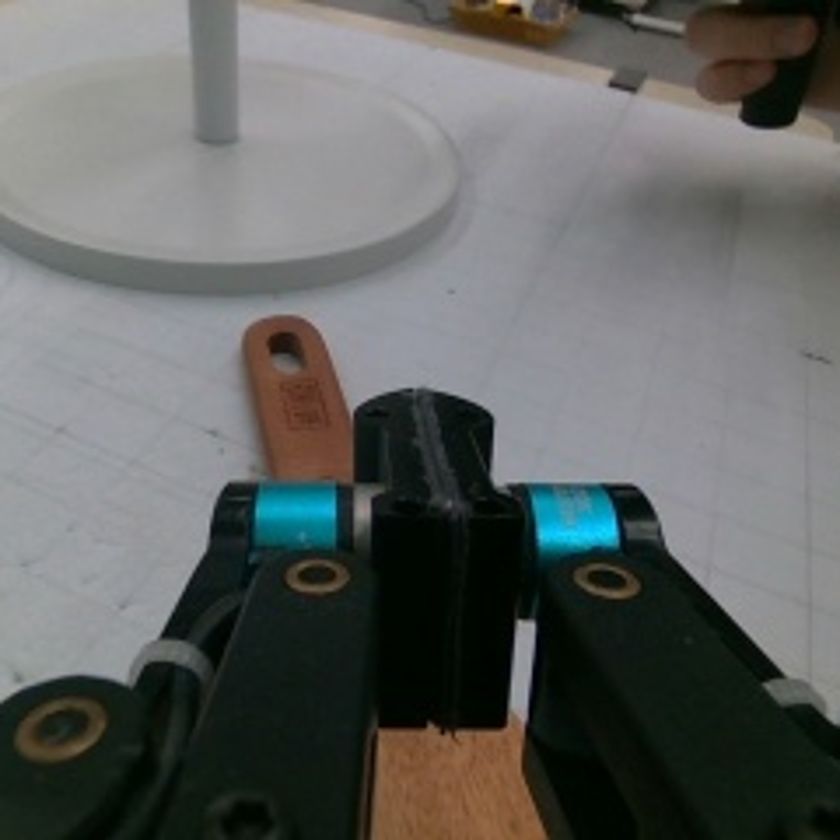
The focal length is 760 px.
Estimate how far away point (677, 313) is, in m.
0.28
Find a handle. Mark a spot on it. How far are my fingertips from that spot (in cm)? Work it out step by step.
Where the fingertips would meet: pixel (408, 470), depth: about 11.4 cm
Handle: pixel (302, 418), depth: about 20.3 cm
Forward = object depth - fingertip depth = 20.3 - 11.4 = 8.9 cm
Right of the fingertips: about -2.0 cm
Down from the fingertips: about -0.8 cm
Distance = sqrt(forward^2 + right^2 + down^2) = sqrt(8.9^2 + (-2.0)^2 + (-0.8)^2) = 9.2 cm
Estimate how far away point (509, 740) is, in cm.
14.5
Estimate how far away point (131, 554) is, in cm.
17.7
